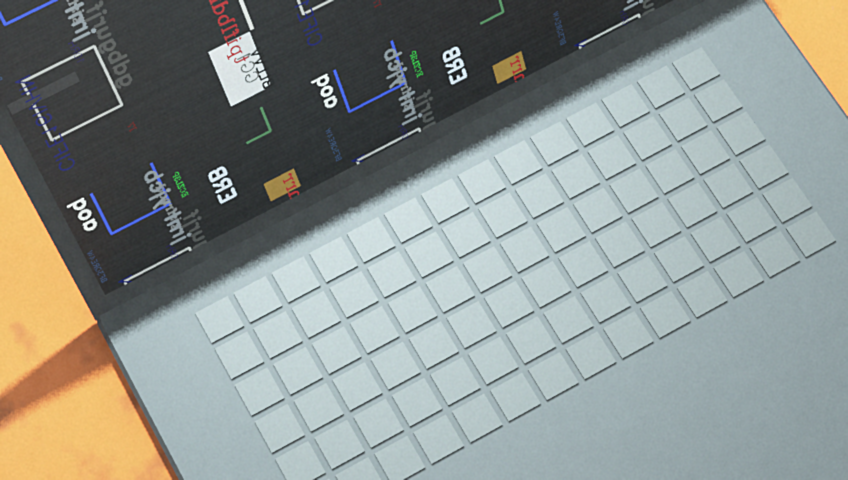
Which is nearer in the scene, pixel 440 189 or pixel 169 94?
pixel 169 94

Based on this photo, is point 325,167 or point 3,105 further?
point 325,167

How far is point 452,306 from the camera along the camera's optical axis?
0.83m

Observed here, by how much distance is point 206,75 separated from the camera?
30.86 inches

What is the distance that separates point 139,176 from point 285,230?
0.256ft

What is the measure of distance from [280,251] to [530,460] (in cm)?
14.6

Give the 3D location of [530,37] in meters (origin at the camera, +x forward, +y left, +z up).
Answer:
(0.849, -0.048, 0.091)

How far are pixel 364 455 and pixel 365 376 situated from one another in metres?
0.04

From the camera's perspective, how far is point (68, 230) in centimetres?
79.8

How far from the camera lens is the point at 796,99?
863 mm

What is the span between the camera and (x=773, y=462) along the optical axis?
800 mm

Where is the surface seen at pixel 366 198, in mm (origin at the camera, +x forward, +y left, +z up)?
(849, 26, 19)

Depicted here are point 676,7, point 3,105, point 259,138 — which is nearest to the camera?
point 3,105

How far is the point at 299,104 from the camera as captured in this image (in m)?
0.81

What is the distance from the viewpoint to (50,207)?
2.584ft

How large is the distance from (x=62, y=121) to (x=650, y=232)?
0.860 feet

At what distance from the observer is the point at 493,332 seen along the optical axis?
2.702 feet
